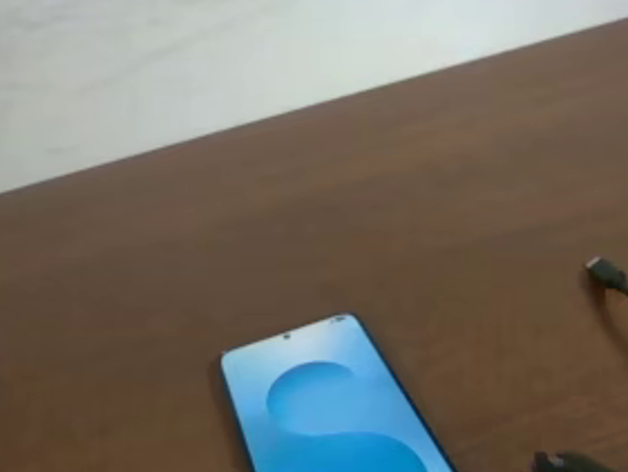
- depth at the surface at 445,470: 0.292 metres
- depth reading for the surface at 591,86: 0.582 metres
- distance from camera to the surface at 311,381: 0.342 metres
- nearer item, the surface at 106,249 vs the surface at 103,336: the surface at 103,336
